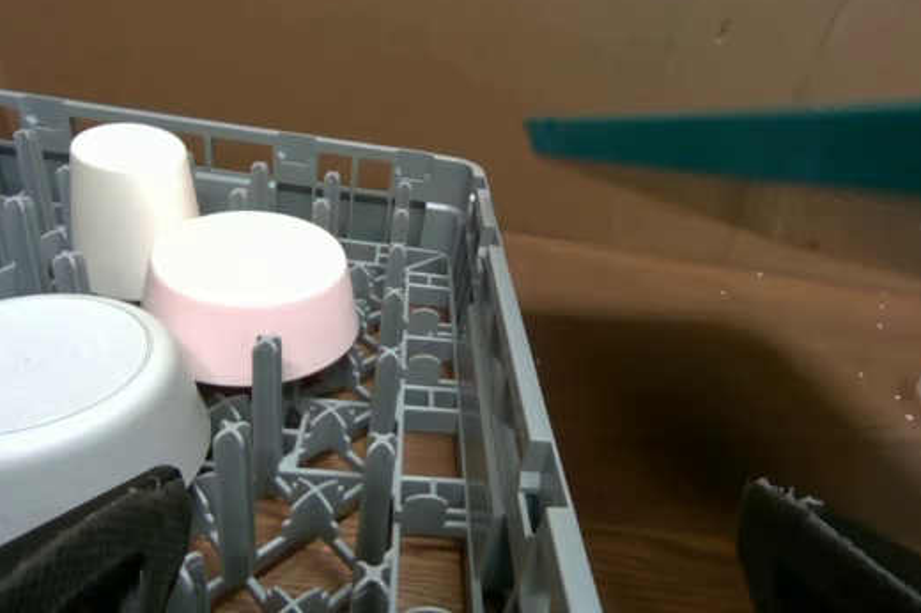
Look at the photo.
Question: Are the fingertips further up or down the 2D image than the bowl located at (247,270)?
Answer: down

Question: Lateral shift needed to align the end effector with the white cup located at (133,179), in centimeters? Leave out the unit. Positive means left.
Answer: 17.7

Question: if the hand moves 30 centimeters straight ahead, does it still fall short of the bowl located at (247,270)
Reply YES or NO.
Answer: NO

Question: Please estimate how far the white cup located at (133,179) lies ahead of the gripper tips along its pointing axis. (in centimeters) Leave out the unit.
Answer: 22.8

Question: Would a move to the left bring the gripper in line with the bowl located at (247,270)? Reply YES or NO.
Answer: YES

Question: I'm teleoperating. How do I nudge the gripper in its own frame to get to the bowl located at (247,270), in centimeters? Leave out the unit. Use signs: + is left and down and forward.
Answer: (11.0, 4.3, 19.3)

